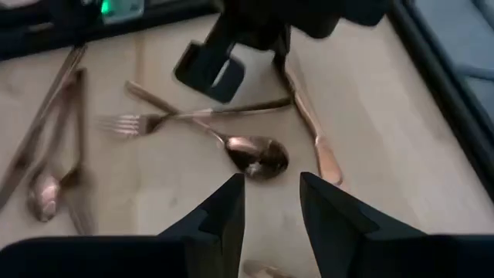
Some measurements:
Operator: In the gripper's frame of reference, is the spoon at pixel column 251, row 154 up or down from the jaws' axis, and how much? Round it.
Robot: 0.04 meters down.
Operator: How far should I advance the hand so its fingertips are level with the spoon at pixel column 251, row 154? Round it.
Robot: Approximately 0.11 meters.
